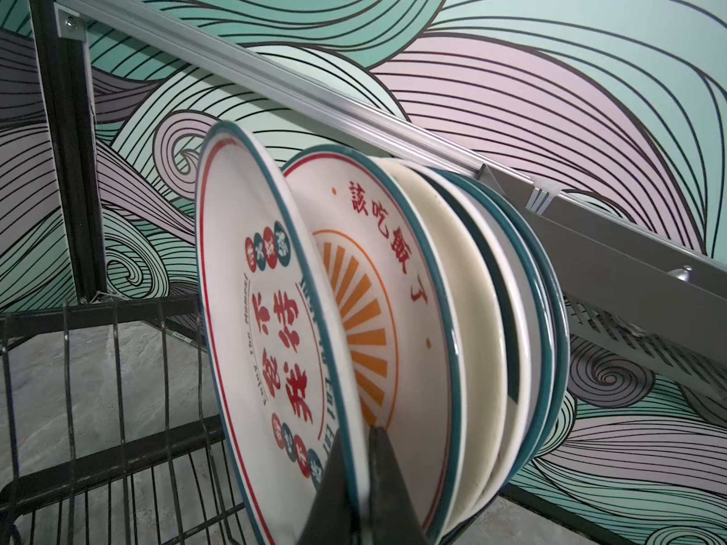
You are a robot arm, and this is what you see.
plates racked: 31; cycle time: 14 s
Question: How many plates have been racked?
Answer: 31 plates

Question: Give me the depth of the sunburst plate seen at (384, 283). Round it.
Answer: 12 cm.

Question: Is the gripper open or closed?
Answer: Looks nearly closed, at the front plate's edge

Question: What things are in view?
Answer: Plates, black wire rack, metal rails, patterned backdrop, gripper fingers

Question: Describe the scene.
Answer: Several white dishes with teal rims stand on edge in a row, and the front ones carry red Chinese characters and printed designs. Dark gripper fingers reach up to the edge of the front plate, with a black wire rack at the left. Behind them are metal rails and a backdrop of swirling teal, mauve and pale green waves.

